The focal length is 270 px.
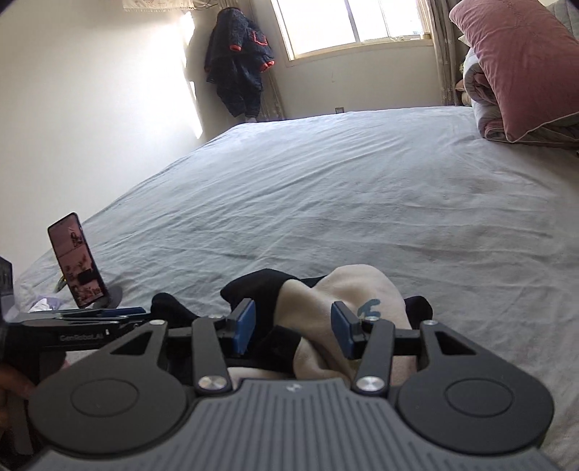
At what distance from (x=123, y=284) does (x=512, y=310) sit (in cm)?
62.9

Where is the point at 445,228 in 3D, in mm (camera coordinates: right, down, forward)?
(234, -18, 361)

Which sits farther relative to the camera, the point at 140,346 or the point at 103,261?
the point at 103,261

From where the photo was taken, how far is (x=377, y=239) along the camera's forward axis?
387mm

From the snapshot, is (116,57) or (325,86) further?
(325,86)

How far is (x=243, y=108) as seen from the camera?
223.4 cm

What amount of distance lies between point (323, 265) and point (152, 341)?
0.31 m

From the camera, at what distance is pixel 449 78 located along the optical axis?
1575 millimetres

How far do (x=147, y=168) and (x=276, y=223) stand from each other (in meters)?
1.78

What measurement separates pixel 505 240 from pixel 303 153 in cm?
69.1

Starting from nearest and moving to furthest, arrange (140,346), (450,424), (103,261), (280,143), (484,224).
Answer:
(450,424) < (140,346) < (484,224) < (103,261) < (280,143)

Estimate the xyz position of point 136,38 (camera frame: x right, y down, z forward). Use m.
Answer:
(-1.289, -1.687, 1.482)

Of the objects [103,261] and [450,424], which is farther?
[103,261]

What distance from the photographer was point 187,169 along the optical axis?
1.15m

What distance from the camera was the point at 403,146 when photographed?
709mm

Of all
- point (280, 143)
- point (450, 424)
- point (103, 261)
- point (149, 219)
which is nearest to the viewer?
point (450, 424)

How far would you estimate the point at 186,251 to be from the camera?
1.658ft

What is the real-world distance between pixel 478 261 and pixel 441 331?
11.37 inches

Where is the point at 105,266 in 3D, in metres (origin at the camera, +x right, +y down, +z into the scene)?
(-0.463, 0.064, 0.551)

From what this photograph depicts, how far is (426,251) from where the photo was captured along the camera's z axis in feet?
1.10

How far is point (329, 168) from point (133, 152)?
171.7 centimetres

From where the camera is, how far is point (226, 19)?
1.86 metres

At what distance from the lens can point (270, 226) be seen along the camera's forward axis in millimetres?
502
